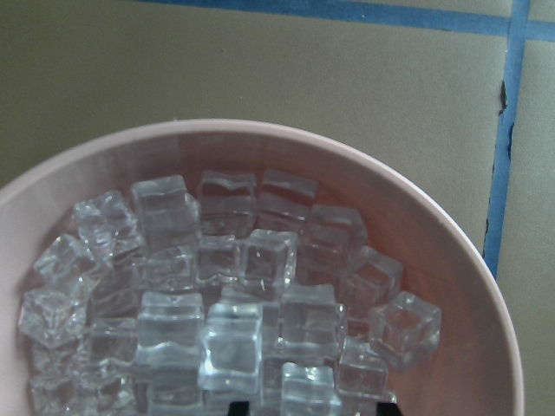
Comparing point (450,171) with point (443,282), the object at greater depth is point (450,171).
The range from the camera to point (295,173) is 16.0cm.
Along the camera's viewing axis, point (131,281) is 16.4cm out.
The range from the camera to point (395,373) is 18.3cm.
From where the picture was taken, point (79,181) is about 13.1cm away.
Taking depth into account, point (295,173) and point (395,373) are 10.4cm apart.
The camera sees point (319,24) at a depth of 20.9cm.
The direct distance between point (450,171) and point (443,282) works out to 9.4cm.
